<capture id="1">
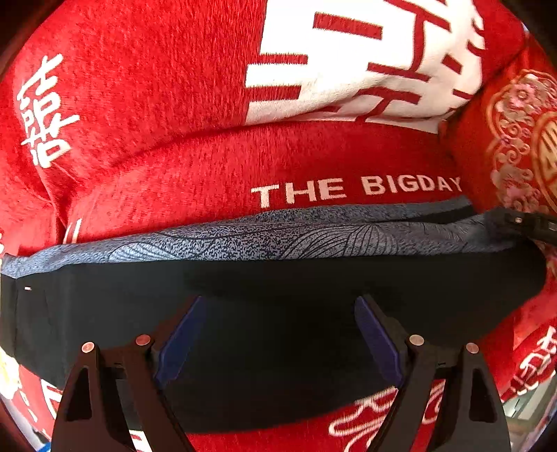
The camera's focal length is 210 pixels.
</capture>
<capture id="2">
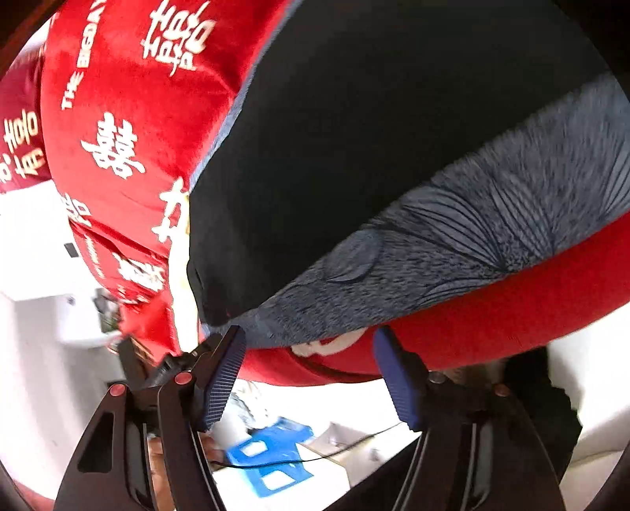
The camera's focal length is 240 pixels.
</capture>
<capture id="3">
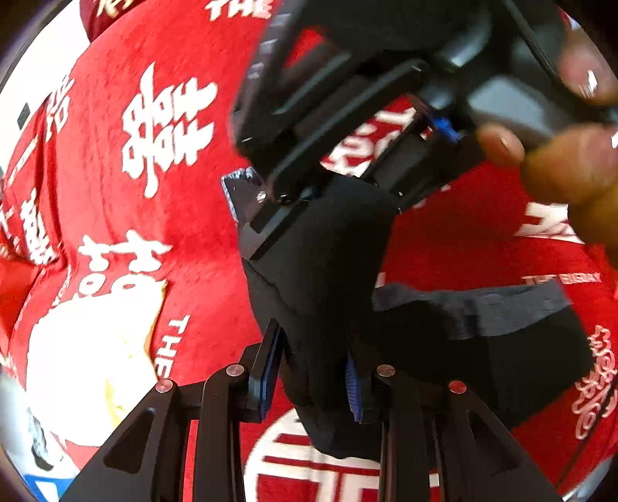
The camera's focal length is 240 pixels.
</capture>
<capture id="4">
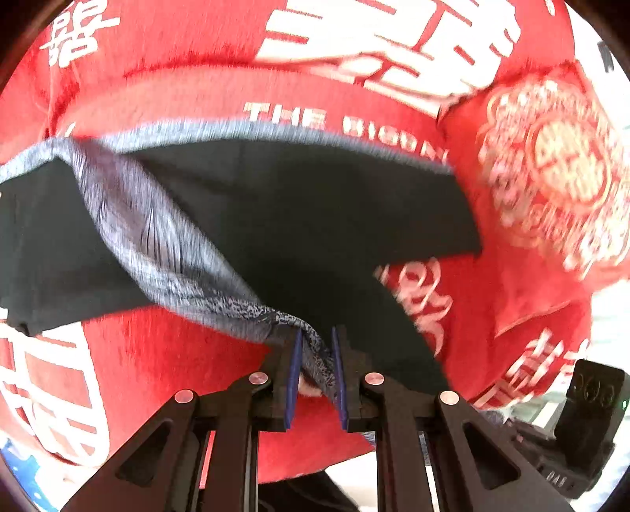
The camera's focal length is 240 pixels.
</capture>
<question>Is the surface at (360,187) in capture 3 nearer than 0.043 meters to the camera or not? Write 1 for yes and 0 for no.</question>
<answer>0</answer>
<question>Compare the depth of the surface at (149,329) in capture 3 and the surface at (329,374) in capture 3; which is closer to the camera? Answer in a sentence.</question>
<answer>Between the surface at (149,329) in capture 3 and the surface at (329,374) in capture 3, the lens is nearest to the surface at (329,374) in capture 3.</answer>
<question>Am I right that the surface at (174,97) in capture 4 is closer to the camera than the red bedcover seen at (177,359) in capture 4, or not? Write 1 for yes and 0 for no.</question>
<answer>0</answer>
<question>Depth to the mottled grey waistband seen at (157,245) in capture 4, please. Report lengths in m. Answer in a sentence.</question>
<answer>The mottled grey waistband seen at (157,245) in capture 4 lies at roughly 0.133 meters from the camera.</answer>
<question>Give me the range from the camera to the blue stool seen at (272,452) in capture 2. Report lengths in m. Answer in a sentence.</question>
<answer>As far as I can tell, the blue stool seen at (272,452) in capture 2 is 0.989 meters from the camera.</answer>
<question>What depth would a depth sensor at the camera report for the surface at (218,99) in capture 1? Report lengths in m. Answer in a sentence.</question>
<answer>Along the camera's viewing axis, the surface at (218,99) in capture 1 is 0.163 meters out.</answer>
